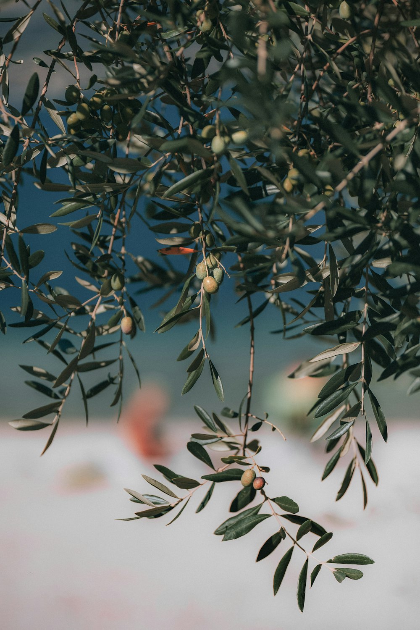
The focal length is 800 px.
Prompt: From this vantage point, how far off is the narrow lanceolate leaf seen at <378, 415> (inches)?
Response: The depth is 29.5 inches.

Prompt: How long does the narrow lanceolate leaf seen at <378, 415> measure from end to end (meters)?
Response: Approximately 0.050 meters.

